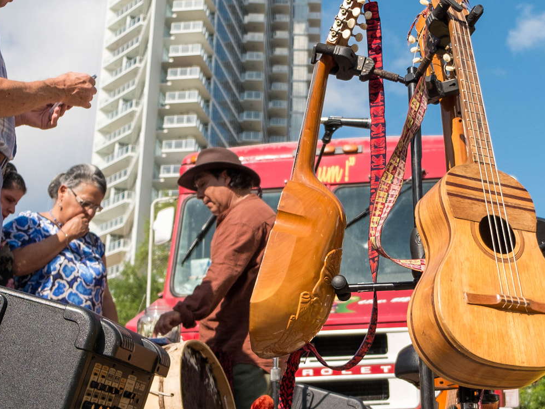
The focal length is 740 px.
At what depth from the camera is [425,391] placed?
101 inches

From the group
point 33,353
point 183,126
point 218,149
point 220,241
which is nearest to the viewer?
point 33,353

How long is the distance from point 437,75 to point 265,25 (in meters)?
78.7

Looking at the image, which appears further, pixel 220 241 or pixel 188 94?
pixel 188 94

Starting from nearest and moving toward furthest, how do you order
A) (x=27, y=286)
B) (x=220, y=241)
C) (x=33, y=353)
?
(x=33, y=353) < (x=27, y=286) < (x=220, y=241)

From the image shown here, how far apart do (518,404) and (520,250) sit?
3.79m

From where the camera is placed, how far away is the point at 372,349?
20.1 feet

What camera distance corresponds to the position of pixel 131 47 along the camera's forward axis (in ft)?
231

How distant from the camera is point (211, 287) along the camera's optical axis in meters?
4.29

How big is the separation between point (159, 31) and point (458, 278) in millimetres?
66527

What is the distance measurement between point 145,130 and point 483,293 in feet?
205

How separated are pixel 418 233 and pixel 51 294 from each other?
74.9 inches

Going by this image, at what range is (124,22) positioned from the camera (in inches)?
2875

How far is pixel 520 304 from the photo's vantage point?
2084 mm

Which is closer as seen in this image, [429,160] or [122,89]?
[429,160]

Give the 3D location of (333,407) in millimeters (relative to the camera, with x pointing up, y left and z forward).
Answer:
(-1327, -398, 4785)

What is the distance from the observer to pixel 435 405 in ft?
8.56

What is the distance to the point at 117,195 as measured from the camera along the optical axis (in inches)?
2636

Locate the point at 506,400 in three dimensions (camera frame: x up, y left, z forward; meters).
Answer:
(-1.47, -1.76, 5.35)

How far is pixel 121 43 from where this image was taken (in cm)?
7316

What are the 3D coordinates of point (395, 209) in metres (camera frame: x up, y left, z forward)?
(-0.04, -1.12, 6.70)

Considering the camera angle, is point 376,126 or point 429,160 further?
point 429,160

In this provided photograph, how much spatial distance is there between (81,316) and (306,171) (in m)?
1.06
